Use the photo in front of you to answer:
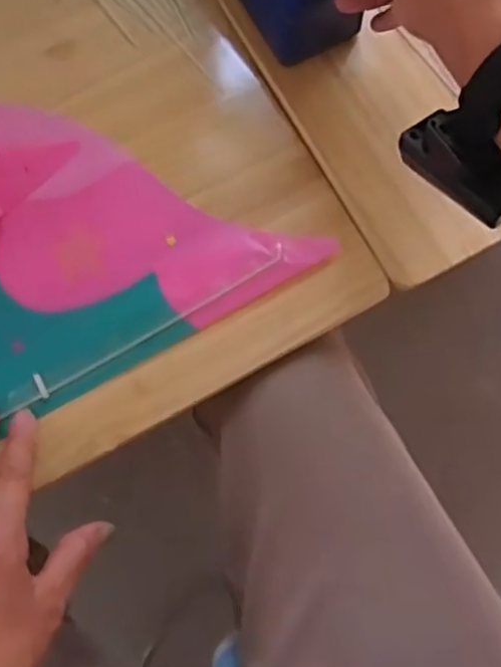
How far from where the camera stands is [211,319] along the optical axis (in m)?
0.476

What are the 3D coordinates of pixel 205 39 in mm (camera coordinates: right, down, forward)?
(-35, -229, 509)

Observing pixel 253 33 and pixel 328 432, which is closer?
pixel 328 432

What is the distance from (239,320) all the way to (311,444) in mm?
93

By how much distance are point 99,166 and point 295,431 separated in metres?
0.235

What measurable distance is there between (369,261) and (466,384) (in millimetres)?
547

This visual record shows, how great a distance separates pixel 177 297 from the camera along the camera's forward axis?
1.561 feet

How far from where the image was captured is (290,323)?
0.482 metres

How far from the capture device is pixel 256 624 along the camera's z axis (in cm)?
48.5

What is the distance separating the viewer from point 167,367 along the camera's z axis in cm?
47.0

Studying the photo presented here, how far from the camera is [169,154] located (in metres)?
0.499

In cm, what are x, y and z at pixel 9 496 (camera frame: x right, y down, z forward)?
(-14.3, 9.5, 41.6)

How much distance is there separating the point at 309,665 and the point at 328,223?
28.1cm

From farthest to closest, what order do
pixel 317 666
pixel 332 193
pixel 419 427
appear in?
pixel 419 427 > pixel 332 193 > pixel 317 666

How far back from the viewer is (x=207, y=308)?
476mm

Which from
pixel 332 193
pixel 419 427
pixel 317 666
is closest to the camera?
pixel 317 666

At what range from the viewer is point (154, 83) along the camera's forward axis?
1.661 ft

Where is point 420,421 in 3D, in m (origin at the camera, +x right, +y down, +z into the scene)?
(0.244, 0.122, 1.042)

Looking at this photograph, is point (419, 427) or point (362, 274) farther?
point (419, 427)

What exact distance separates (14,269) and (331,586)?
29.3 centimetres

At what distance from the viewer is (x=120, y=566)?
96.0 centimetres

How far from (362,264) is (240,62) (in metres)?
0.181

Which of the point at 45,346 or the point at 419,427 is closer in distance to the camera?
the point at 45,346
